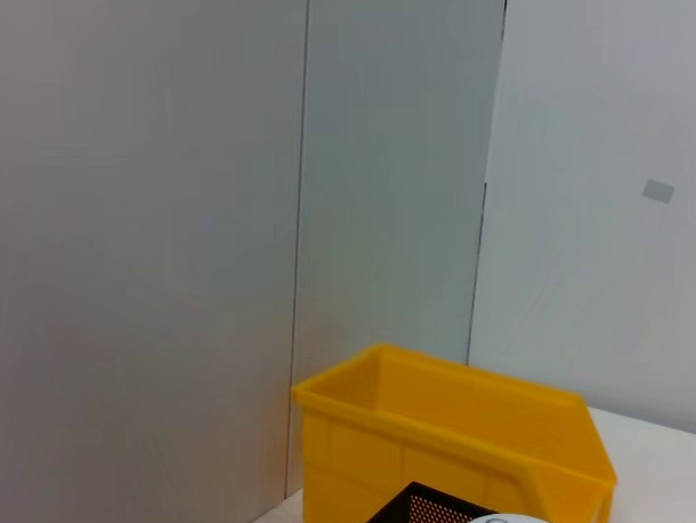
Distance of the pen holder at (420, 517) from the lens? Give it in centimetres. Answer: 42.2cm.
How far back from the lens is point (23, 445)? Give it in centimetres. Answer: 37.1cm.
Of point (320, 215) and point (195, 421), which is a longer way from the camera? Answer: Point (320, 215).
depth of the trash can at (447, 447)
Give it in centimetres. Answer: 46.1cm.
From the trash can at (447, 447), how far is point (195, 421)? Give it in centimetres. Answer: 17.3cm.
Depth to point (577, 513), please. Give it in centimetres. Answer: 53.8cm.
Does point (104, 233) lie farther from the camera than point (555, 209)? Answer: No.
